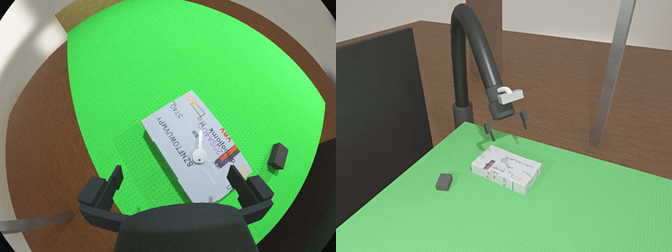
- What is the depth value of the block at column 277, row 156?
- Roughly 17.7 cm.
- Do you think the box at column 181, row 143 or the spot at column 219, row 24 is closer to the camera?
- The box at column 181, row 143 is closer.
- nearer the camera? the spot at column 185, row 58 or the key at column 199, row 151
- The key at column 199, row 151, I think.
